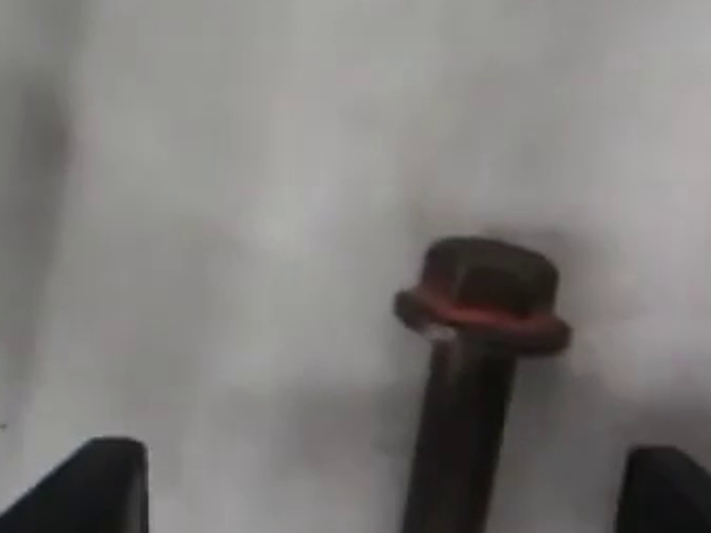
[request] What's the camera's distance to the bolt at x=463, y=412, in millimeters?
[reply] about 123 millimeters
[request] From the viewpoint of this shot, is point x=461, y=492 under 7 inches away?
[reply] yep
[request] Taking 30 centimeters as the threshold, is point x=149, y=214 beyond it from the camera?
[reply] nope
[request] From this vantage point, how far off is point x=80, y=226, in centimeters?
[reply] about 13.7 centimeters
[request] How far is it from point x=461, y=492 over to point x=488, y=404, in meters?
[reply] about 0.011 meters
